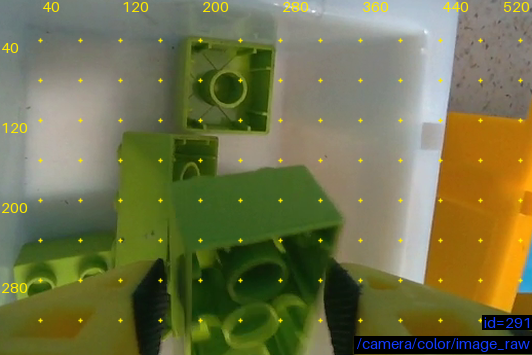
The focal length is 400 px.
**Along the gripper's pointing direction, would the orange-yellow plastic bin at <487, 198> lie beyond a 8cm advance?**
no

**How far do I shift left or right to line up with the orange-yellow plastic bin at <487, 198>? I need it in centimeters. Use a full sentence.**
Compared with the fingertips, the orange-yellow plastic bin at <487, 198> sits off to the side by 7.5cm right.

